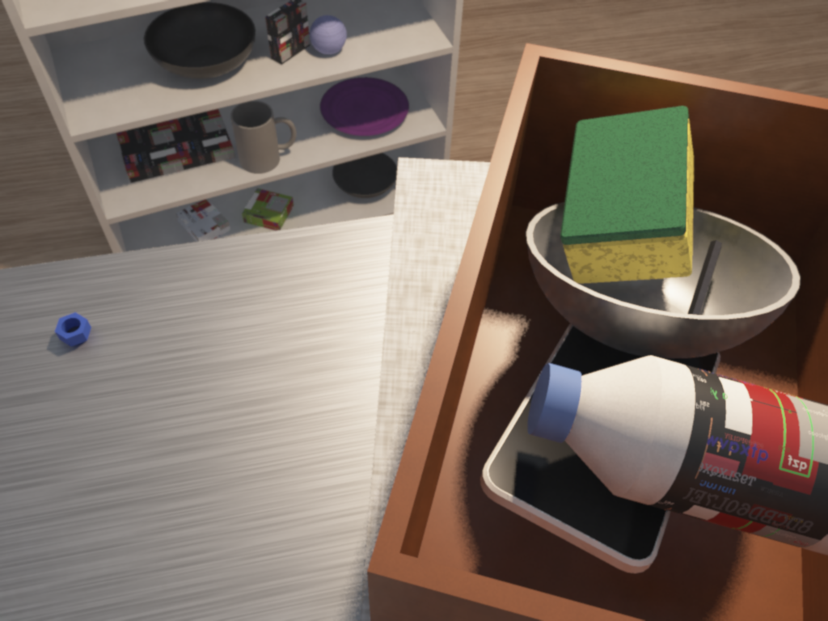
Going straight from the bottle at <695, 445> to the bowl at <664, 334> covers 0.063 m.
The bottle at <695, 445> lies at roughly 0.291 m from the camera.
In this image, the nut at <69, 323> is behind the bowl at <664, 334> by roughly 0.116 m.
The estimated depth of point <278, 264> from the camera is 0.490 m.
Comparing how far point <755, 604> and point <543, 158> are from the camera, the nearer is point <755, 604>.
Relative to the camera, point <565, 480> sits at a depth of 0.331 m.
